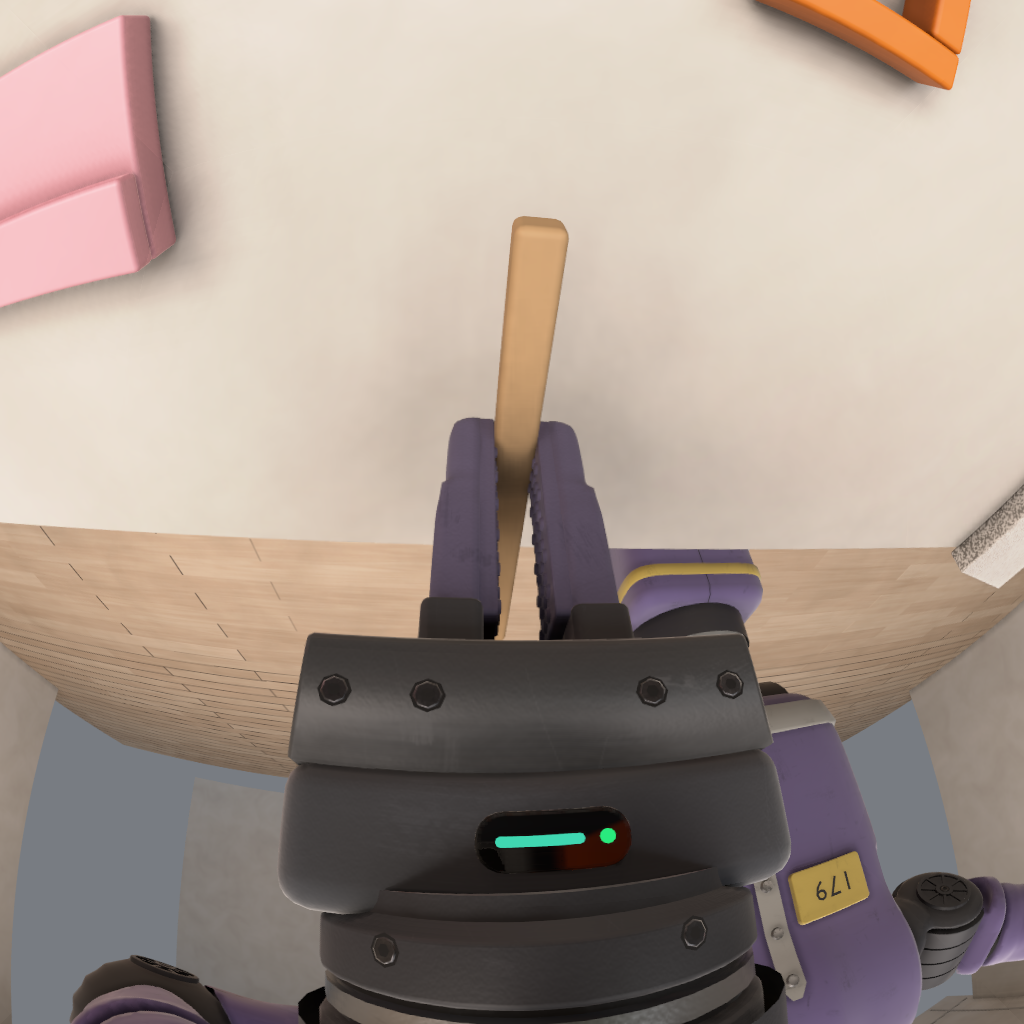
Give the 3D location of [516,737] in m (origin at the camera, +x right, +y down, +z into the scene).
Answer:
(0.001, 0.029, 0.061)

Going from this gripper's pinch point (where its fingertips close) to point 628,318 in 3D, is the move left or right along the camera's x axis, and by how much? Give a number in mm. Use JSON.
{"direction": "right", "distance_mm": 39}

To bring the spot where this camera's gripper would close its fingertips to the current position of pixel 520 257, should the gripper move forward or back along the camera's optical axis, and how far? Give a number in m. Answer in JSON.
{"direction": "back", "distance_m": 0.047}

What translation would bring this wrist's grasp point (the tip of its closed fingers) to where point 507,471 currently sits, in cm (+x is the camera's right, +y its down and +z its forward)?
(-0.1, 0.8, -0.7)

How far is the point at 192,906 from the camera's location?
388.7 centimetres

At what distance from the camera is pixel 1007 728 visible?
229.6cm

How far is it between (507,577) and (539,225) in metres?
0.105

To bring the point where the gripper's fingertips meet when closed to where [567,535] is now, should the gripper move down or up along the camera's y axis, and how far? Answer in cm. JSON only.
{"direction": "down", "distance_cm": 2.2}

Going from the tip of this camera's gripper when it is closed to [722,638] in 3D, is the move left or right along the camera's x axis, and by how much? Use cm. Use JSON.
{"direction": "right", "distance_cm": 3.4}

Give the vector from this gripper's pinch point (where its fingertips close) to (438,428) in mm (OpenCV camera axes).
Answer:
(-28, -15, 62)

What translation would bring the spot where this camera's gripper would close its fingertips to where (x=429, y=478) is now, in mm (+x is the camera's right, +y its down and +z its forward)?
(-35, 3, 82)

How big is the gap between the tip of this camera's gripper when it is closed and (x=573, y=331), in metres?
0.058

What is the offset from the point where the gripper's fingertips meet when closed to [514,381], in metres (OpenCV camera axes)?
(0.001, -0.010, -0.027)

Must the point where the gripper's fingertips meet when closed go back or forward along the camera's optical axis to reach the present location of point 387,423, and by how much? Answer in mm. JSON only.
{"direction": "forward", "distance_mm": 58}

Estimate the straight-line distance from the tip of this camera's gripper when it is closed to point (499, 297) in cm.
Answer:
5.6

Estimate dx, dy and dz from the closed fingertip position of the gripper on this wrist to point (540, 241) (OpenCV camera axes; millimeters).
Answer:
(5, -30, -49)

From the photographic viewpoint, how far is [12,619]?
1929 mm

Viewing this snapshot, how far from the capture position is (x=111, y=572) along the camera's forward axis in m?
1.550
